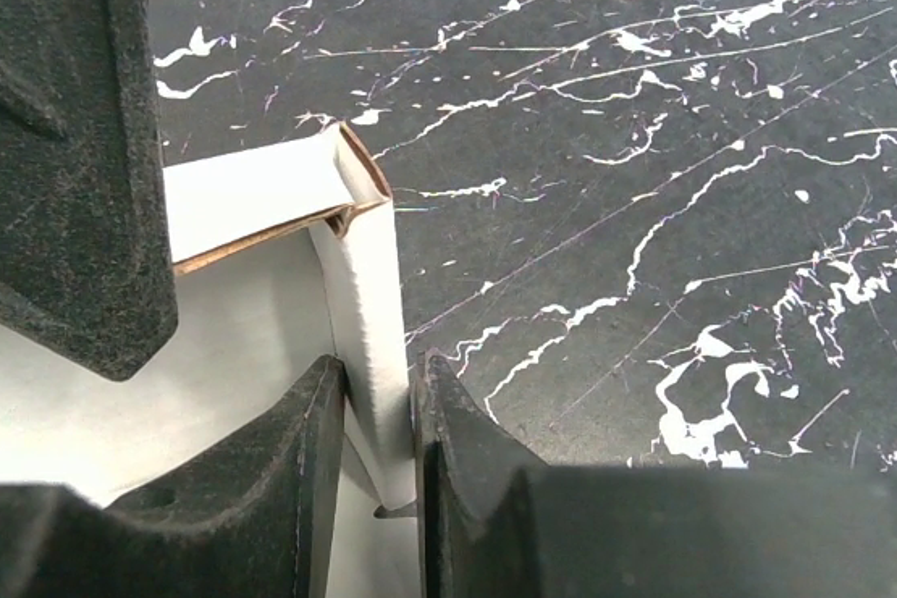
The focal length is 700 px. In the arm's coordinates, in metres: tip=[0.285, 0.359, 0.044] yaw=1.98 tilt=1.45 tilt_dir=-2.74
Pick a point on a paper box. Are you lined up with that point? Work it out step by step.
Paper box: pixel (370, 315)
Going straight down, the gripper lands at: (376, 369)
Offset right in the image ≈ -0.004 m
Offset up in the image ≈ -0.006 m (measured in the arm's xy plane; from this camera angle, the point appears above the landing spot)
Image right, in the arm's axes = (cos(yaw), sin(yaw)) = (cos(1.98), sin(1.98)) = (-0.398, 0.917)
Image up, in the arm's axes = (-sin(yaw), cos(yaw)) = (-0.917, -0.398)
Move = offset right * image right + offset up * image up = -0.004 * (-0.398, 0.917) + (-0.006) * (-0.917, -0.398) = (0.007, -0.001) m
New position = tip + move = (0.285, 0.359) + (0.007, -0.001) = (0.292, 0.358) m
Length of the move = sqrt(0.007^2 + (-0.001)^2) = 0.007 m
Lined up (within 0.02 m)? 0.007 < 0.02, so yes
